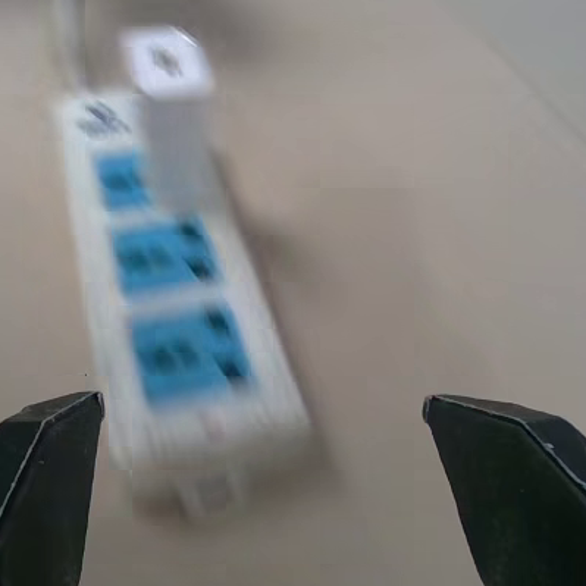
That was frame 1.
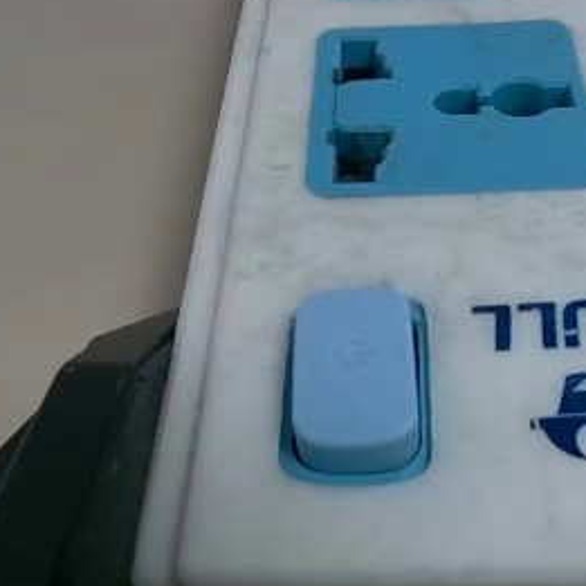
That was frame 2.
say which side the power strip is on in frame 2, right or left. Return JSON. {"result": "right"}
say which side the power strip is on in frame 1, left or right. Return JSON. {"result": "left"}
